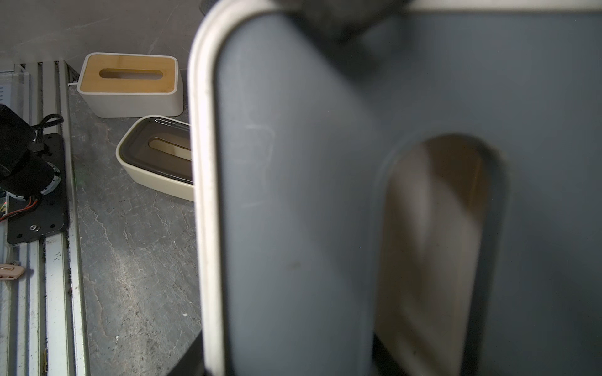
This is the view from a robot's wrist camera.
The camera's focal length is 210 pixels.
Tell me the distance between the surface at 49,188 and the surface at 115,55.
29.2 cm
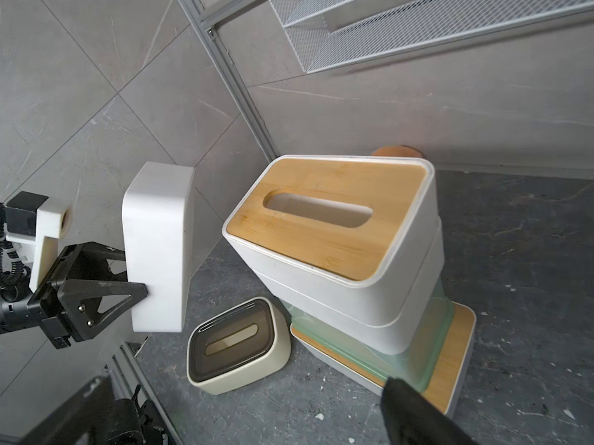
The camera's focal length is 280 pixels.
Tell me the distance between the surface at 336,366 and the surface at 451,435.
38.9 cm
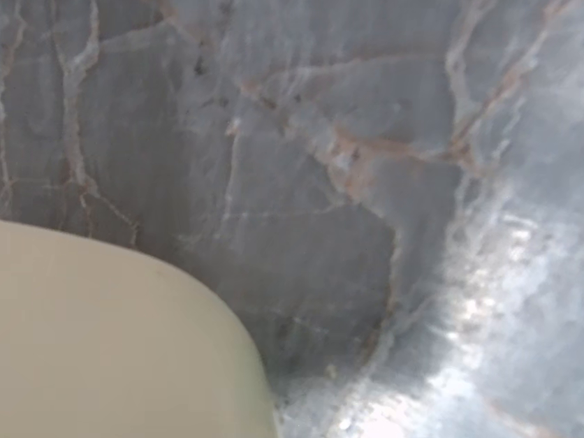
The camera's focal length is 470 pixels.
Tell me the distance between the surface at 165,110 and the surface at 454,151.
5.5 cm
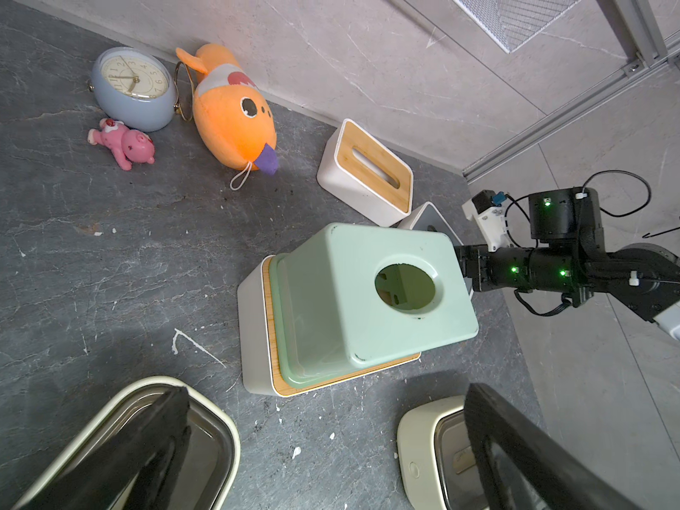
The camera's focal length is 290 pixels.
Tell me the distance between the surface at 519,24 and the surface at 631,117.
45.3 cm
